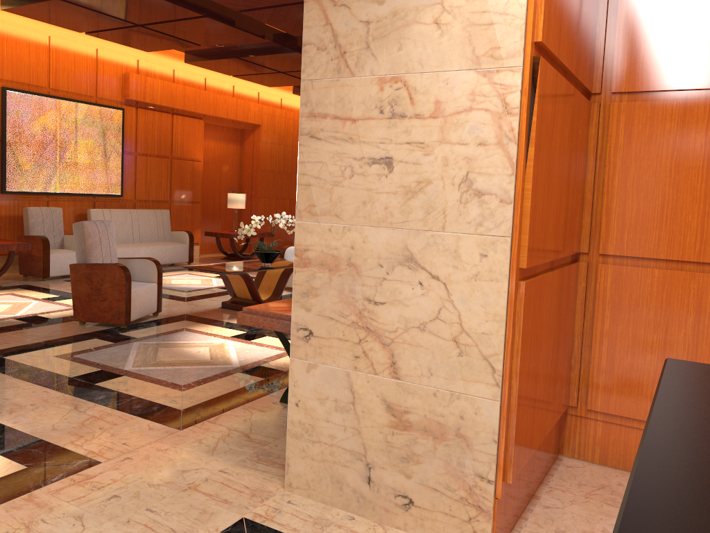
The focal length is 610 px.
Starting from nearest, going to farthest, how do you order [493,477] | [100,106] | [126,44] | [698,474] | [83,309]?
[698,474] < [493,477] < [83,309] < [126,44] < [100,106]

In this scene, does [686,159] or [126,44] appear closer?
[686,159]

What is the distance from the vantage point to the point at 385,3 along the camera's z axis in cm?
239

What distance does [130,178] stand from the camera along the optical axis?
10.4 m

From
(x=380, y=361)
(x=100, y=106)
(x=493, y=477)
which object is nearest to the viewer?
(x=493, y=477)

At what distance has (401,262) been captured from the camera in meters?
2.40

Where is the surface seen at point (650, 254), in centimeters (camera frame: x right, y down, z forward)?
(143, 6, 298)

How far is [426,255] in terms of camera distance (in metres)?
2.35

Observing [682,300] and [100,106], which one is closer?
[682,300]

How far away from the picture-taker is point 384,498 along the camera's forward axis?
248 cm

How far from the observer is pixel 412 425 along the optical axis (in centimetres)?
241

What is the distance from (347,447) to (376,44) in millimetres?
1643

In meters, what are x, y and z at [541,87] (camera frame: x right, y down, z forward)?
(0.66, -0.55, 2.19)

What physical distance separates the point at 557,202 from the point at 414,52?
0.86m

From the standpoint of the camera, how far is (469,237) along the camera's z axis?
7.42 feet

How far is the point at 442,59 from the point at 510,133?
39 centimetres

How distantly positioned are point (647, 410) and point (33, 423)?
3213 millimetres

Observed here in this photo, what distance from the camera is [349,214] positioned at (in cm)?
251

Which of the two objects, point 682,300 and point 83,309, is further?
point 83,309

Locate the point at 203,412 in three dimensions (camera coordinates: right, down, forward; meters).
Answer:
(-0.90, 1.01, 3.65)

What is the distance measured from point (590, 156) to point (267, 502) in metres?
2.24

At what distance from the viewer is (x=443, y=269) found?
2.32 m

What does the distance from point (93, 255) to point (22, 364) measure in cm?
158
